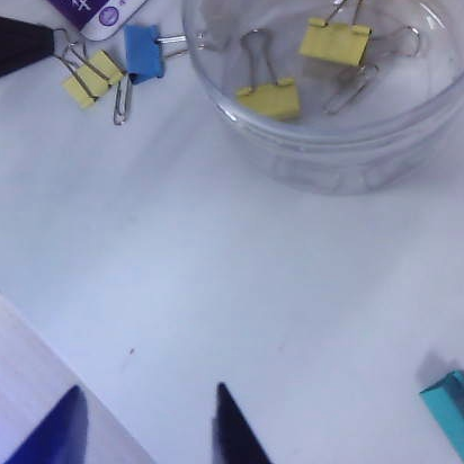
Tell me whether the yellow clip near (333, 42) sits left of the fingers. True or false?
false
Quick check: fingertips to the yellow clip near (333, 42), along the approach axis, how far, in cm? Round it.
15 cm more.
